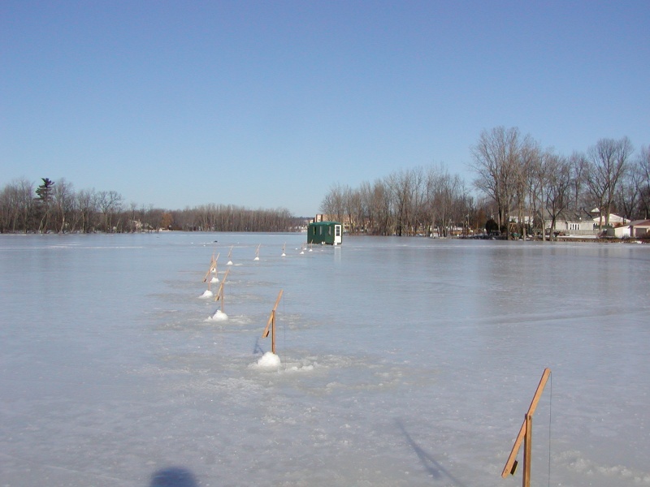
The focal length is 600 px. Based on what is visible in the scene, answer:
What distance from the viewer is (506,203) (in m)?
79.2

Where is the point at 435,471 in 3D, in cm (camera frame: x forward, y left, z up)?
(432, -80, -165)

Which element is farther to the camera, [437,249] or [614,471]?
[437,249]

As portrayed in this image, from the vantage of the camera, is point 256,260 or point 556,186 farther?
point 556,186

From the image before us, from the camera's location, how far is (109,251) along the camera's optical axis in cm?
3997

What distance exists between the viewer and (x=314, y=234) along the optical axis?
56.2 meters

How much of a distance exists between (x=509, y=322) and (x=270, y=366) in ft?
17.9

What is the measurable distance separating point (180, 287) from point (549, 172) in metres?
70.3

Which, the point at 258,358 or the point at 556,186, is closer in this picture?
the point at 258,358

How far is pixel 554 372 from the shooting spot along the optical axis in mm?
7270

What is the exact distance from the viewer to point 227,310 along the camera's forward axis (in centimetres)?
1230

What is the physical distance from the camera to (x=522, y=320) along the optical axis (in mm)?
11312

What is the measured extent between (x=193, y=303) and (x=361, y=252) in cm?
2766

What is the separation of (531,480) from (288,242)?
6265 cm

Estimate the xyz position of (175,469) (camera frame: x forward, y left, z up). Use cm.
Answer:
(432, 108, -164)

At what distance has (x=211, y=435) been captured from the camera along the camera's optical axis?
16.4 ft

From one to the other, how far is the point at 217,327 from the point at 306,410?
15.9 ft

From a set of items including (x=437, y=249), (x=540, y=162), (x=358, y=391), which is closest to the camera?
(x=358, y=391)

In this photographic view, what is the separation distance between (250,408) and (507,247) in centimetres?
5084

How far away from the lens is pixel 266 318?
36.9 feet

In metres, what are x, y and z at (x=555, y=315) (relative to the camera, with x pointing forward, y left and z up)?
(11.93, -4.60, -1.44)

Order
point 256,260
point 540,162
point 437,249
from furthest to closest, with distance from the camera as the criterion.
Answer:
point 540,162 → point 437,249 → point 256,260

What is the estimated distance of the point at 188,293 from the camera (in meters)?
15.3
